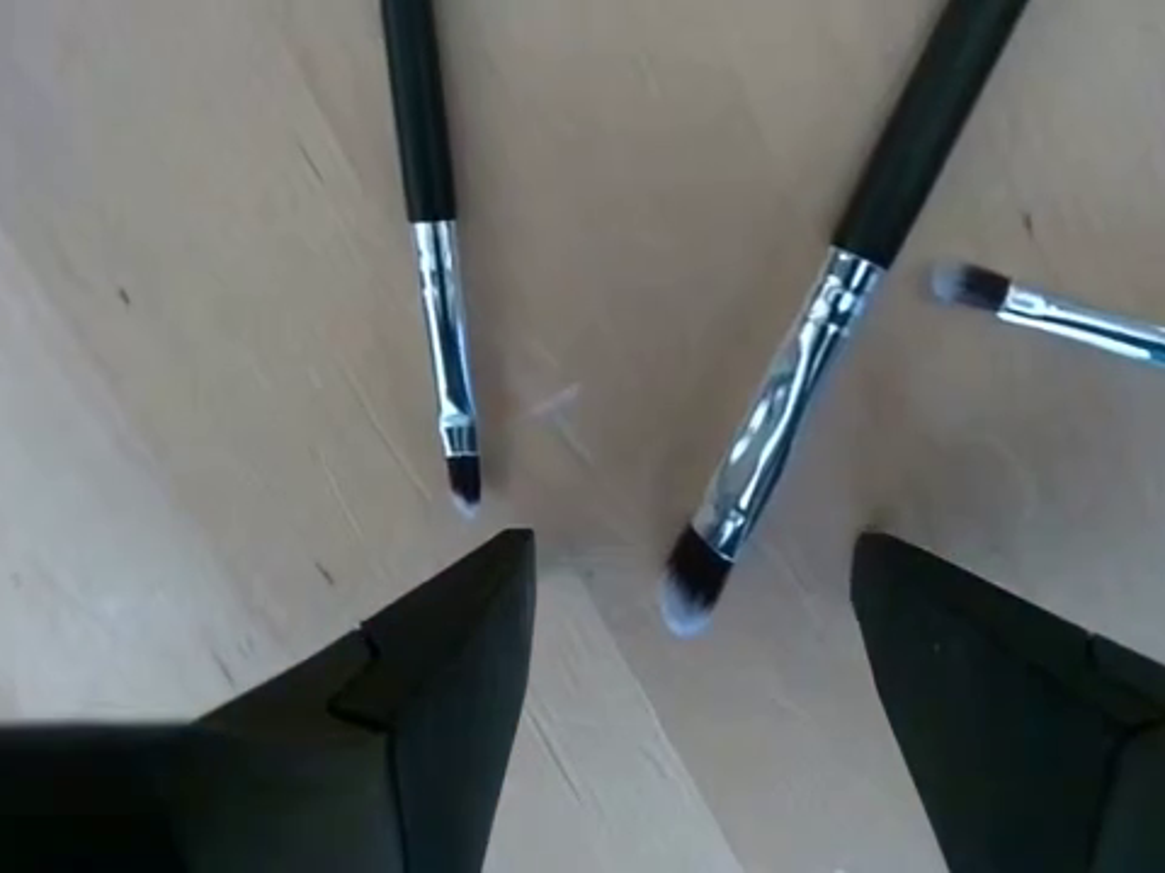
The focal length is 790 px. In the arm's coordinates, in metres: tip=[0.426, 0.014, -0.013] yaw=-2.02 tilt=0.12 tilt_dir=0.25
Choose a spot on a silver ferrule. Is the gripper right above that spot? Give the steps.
Silver ferrule: pixel (751, 469)
Where the gripper would land: (708, 566)
Gap right in the picture ≈ 0.005 m
Gap up in the picture ≈ 0.016 m
Picture right, in the arm's axes = (cos(yaw), sin(yaw)) = (cos(-2.02), sin(-2.02)) = (-0.434, -0.901)
Picture up, in the arm's axes = (-sin(yaw), cos(yaw)) = (0.901, -0.434)
Move = gap right · picture right + gap up · picture up = 0.005 · (-0.434, -0.901) + 0.016 · (0.901, -0.434) = (0.012, -0.011) m
Target = tip + move = (0.426, 0.014) + (0.012, -0.011) = (0.438, 0.003) m
Length of the move = √(0.012² + (-0.011)²) = 0.016 m
Lined up (within 0.02 m)? 0.016 < 0.02, so yes
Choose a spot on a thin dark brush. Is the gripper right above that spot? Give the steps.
Thin dark brush: pixel (967, 287)
Where the gripper would land: (708, 566)
Gap right in the picture ≈ 0.029 m
Gap up in the picture ≈ 0.038 m
Picture right, in the arm's axes = (cos(yaw), sin(yaw)) = (cos(-2.02), sin(-2.02)) = (-0.434, -0.901)
Picture up, in the arm's axes = (-sin(yaw), cos(yaw)) = (0.901, -0.434)
Move = gap right · picture right + gap up · picture up = 0.029 · (-0.434, -0.901) + 0.038 · (0.901, -0.434) = (0.022, -0.043) m
Target = tip + move = (0.426, 0.014) + (0.022, -0.043) = (0.448, -0.029) m
Length of the move = √(0.022² + (-0.043)²) = 0.048 m
Lined up (within 0.02 m)? 0.048 ≥ 0.02, so no
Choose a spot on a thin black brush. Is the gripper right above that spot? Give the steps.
Thin black brush: pixel (967, 40)
Where the gripper would land: (708, 566)
Gap right in the picture ≈ 0.026 m
Gap up in the picture ≈ 0.064 m
Picture right, in the arm's axes = (cos(yaw), sin(yaw)) = (cos(-2.02), sin(-2.02)) = (-0.434, -0.901)
Picture up, in the arm's axes = (-sin(yaw), cos(yaw)) = (0.901, -0.434)
Move = gap right · picture right + gap up · picture up = 0.026 · (-0.434, -0.901) + 0.064 · (0.901, -0.434) = (0.046, -0.051) m
Target = tip + move = (0.426, 0.014) + (0.046, -0.051) = (0.472, -0.037) m
Length of the move = √(0.046² + (-0.051)²) = 0.069 m
Lined up (within 0.02 m)? 0.069 ≥ 0.02, so no
